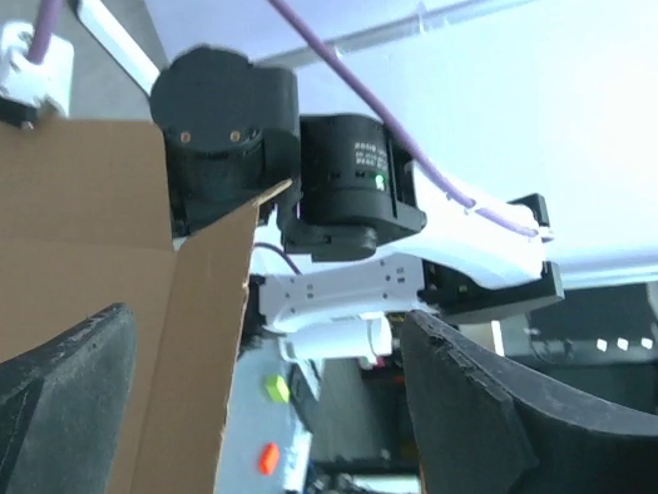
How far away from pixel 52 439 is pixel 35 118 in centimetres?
20.5

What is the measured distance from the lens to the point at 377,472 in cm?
394.4

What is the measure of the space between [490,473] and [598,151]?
2.818ft

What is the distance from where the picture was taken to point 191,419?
0.672ft

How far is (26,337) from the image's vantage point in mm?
224

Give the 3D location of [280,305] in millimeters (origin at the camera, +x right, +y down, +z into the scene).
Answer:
(-57, 66, 617)

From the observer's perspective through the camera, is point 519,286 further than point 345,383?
No

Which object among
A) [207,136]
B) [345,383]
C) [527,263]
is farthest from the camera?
[345,383]

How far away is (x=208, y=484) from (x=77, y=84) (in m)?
0.51

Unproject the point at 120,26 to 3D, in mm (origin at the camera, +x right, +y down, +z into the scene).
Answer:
(-251, -266, 629)

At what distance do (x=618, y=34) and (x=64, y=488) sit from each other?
83.6 centimetres

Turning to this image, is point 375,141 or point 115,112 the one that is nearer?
point 375,141

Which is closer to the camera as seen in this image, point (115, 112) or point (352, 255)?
point (352, 255)

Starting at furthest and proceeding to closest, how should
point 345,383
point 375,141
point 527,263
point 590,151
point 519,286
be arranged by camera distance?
point 345,383 → point 590,151 → point 519,286 → point 527,263 → point 375,141

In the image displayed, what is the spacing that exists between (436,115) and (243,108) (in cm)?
63.9

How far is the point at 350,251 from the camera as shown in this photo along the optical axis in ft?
1.05

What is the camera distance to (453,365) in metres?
0.10

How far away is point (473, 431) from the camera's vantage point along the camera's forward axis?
0.311ft

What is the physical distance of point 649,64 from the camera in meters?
0.76

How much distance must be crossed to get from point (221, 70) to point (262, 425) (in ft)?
2.58

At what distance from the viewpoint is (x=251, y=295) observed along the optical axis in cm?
64.1

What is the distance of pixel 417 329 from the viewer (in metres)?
0.13

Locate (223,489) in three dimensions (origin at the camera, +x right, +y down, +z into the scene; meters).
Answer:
(-0.151, 0.347, 0.762)
